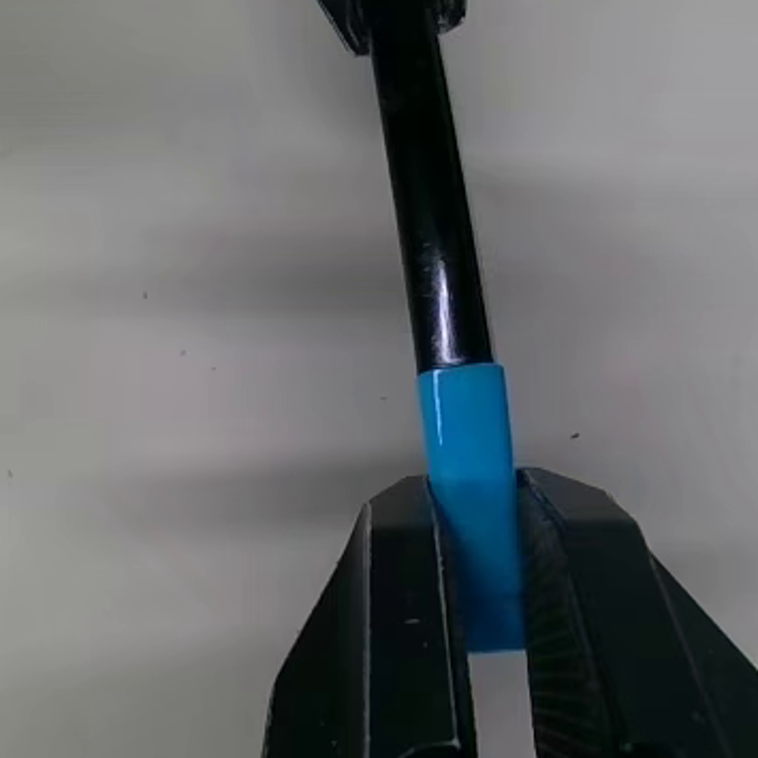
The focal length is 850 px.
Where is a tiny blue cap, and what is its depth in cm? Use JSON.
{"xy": [462, 443], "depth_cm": 9.4}
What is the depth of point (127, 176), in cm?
17.7
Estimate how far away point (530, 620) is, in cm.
8.8
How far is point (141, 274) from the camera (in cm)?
17.4
